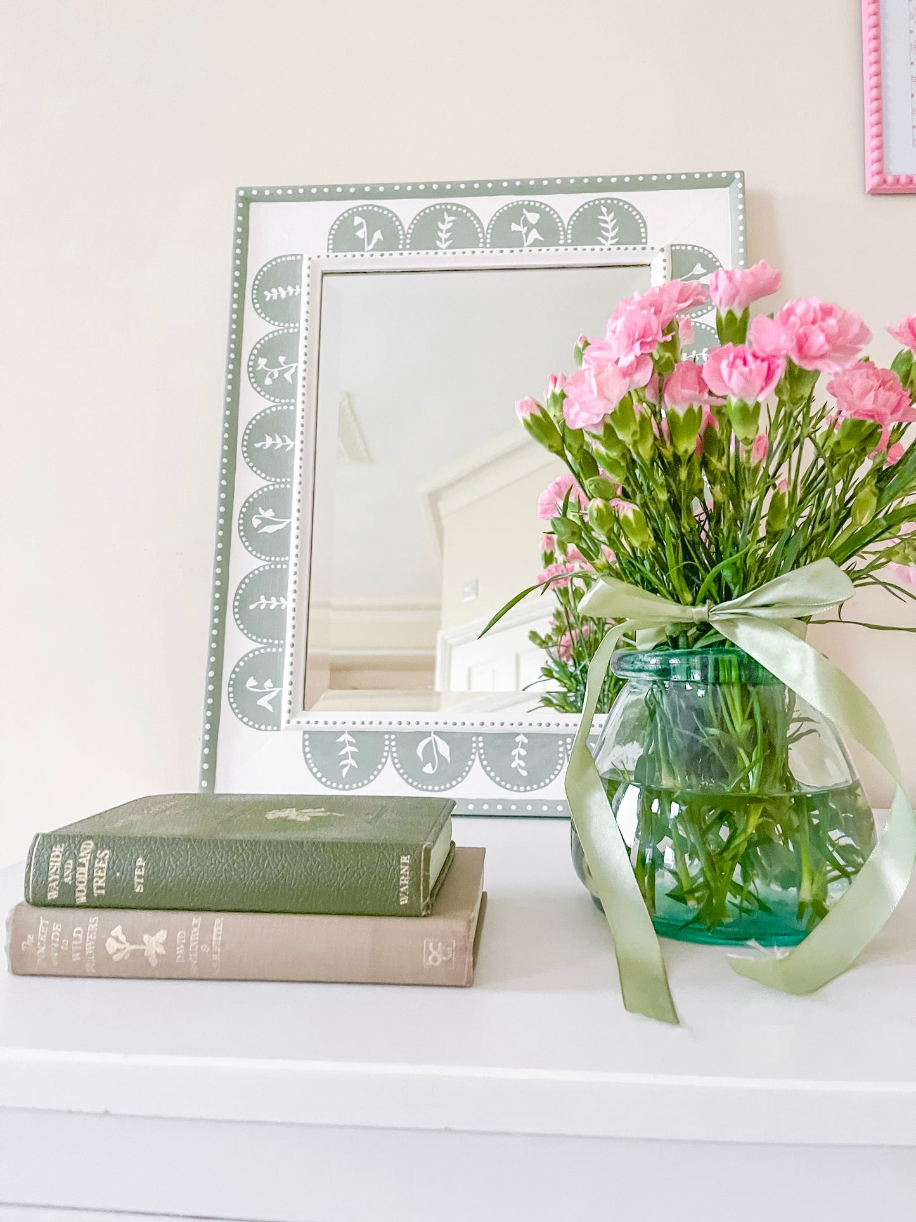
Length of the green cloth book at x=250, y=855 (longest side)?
It's about 14.5 centimeters long.
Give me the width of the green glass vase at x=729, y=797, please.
Best guess: 11.9 centimeters.
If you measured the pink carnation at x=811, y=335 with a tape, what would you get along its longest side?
I'd say 4.0 centimeters.
